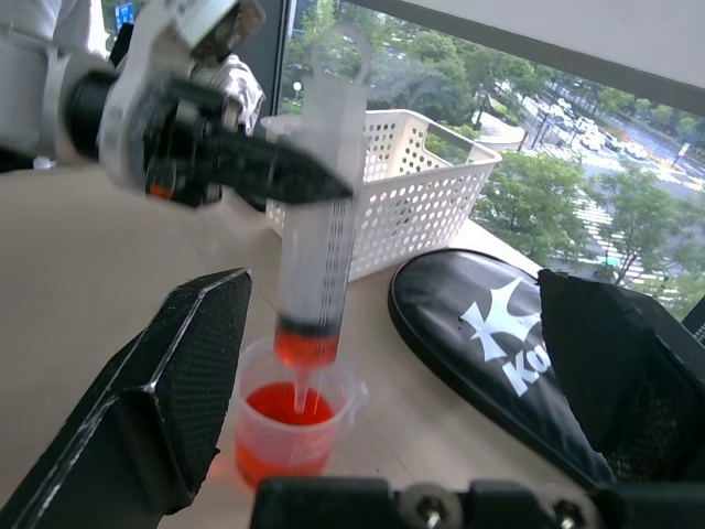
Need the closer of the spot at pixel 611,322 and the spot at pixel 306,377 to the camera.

the spot at pixel 611,322

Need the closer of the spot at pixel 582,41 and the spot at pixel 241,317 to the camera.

the spot at pixel 241,317

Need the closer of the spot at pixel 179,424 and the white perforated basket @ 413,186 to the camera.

the spot at pixel 179,424

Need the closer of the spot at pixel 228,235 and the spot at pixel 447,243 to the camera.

the spot at pixel 228,235

